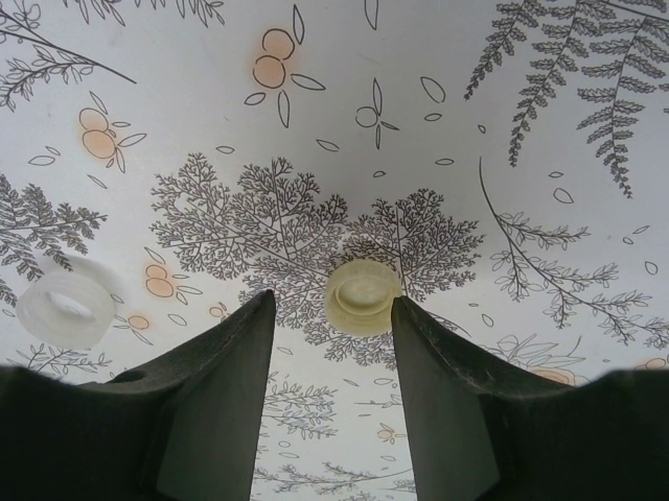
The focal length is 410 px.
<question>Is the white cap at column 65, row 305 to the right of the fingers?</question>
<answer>no</answer>
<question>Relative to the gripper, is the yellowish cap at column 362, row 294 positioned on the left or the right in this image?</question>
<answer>right</answer>
